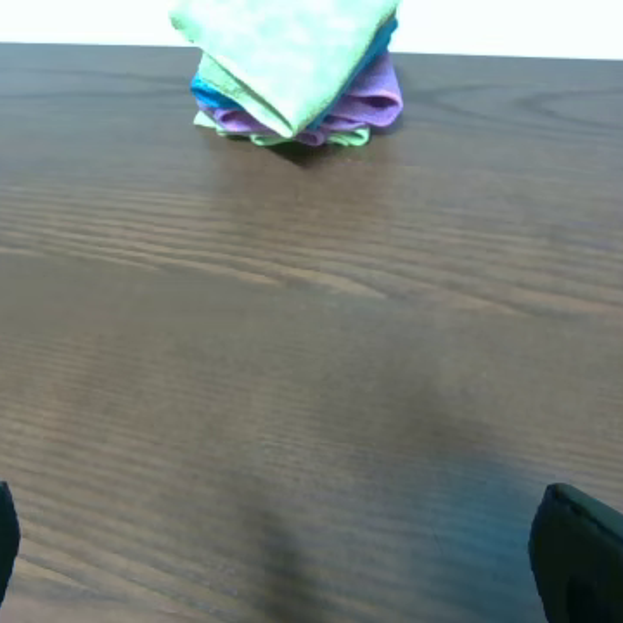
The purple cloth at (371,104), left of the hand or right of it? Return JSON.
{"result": "right"}

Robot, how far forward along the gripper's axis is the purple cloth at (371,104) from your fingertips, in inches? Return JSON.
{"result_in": 14.8}

